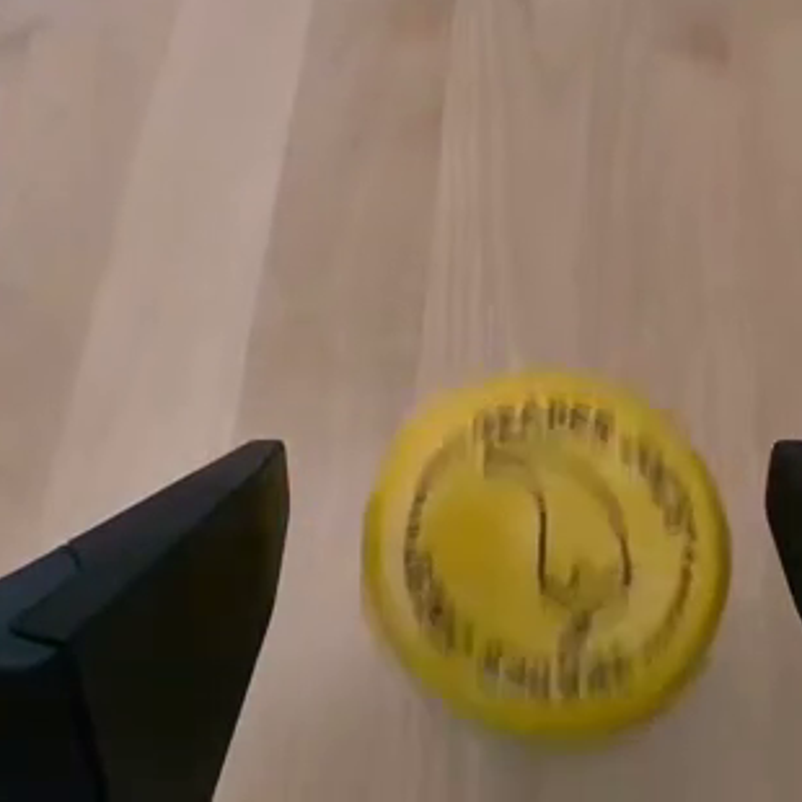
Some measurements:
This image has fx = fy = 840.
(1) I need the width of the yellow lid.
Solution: Approximately 4.7 cm.
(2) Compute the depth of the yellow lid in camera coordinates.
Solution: Approximately 10.7 cm.
